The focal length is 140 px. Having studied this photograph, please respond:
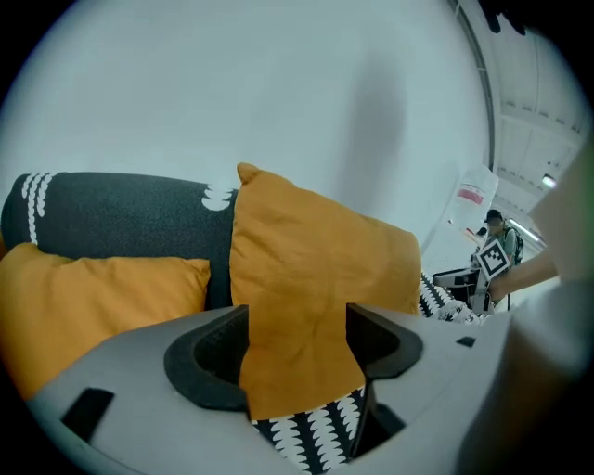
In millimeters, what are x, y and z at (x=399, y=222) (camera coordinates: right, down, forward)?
(441, -61, 545)

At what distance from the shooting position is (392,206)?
0.471 m

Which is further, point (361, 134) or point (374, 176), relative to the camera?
point (374, 176)

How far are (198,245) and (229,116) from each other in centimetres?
26.7

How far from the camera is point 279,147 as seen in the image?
0.845 ft

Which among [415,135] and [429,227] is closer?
[415,135]

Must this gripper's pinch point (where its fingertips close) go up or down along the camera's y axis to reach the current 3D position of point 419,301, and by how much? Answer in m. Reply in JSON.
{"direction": "down", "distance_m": 0.221}

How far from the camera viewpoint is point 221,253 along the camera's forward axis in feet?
0.760

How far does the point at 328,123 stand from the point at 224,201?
0.894ft

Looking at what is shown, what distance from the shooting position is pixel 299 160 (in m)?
0.281

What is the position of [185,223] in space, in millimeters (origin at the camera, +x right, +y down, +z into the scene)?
(-198, -22, 202)

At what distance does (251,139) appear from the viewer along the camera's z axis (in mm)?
238

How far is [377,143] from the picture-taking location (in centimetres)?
31.8

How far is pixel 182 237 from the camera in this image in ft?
0.654

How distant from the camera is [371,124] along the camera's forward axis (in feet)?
0.936

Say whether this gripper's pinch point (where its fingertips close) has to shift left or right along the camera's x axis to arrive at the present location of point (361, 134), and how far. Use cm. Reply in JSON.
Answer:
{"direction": "right", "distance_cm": 14.7}

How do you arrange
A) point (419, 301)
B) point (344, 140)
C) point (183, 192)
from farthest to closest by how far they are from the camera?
point (419, 301), point (344, 140), point (183, 192)

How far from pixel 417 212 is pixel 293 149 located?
0.681m

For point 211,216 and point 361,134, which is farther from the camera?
point 361,134

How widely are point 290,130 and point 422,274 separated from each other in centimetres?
74.6

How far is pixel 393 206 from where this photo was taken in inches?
18.65

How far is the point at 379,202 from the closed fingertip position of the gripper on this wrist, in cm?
44.7

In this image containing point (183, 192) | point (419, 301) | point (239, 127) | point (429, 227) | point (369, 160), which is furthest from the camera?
point (429, 227)

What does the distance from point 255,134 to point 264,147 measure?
30mm

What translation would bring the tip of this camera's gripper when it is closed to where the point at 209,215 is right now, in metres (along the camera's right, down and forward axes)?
(-0.168, -0.089, 0.111)

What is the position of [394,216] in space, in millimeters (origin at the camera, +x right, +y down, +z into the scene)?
(390, -80, 511)

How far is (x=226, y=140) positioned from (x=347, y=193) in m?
0.324
